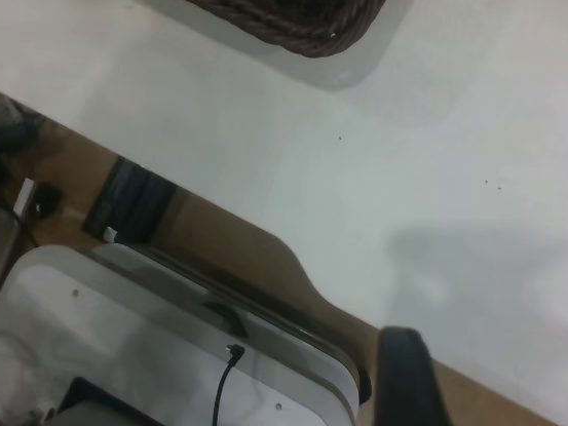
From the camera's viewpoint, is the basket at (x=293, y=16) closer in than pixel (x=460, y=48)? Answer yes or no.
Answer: Yes.
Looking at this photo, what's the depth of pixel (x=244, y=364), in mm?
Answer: 767 mm.
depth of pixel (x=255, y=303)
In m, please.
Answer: 1.313 m.
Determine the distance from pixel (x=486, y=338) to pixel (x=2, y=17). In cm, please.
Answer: 44.0 cm.
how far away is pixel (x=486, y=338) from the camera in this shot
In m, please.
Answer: 0.431 m.
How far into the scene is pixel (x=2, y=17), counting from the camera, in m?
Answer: 0.500 m.
